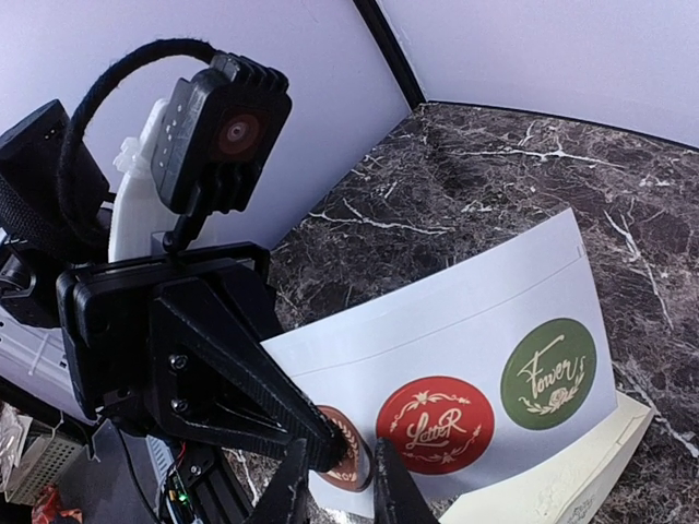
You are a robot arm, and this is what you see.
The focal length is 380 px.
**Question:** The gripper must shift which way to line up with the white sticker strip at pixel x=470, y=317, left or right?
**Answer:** That's right.

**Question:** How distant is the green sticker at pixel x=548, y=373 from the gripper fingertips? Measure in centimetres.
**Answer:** Estimated at 5.9 cm.

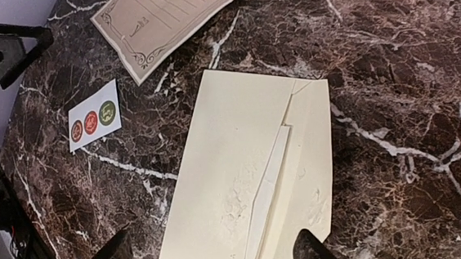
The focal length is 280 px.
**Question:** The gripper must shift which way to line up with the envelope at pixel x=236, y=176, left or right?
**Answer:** That's right.

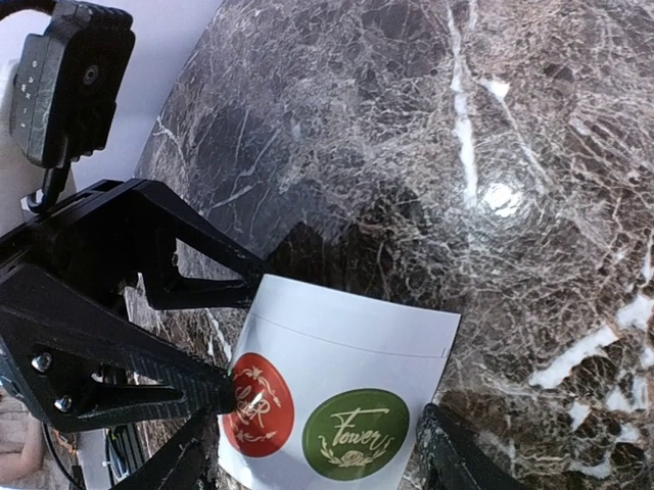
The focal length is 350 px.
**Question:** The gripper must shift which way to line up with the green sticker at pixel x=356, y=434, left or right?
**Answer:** That's right.

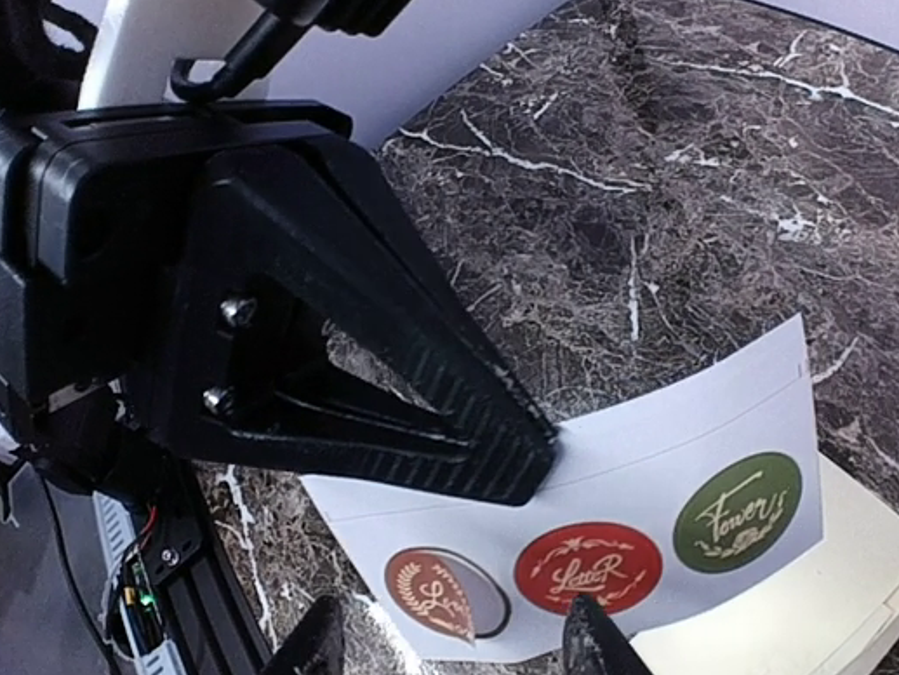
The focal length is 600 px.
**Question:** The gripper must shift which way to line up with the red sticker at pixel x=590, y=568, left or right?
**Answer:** That's right.

